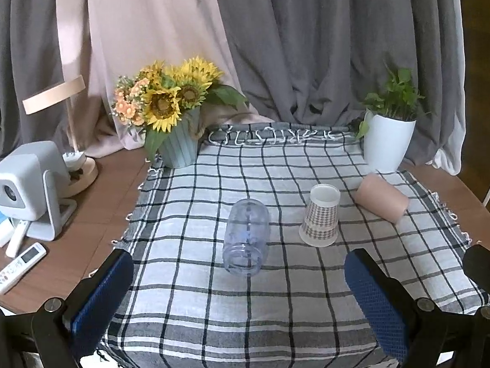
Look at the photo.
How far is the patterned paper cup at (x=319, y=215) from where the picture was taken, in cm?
39.5
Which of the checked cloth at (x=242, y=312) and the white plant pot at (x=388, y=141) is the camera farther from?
white plant pot
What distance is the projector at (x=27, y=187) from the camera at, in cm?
36.7
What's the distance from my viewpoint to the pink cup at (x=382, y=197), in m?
0.442
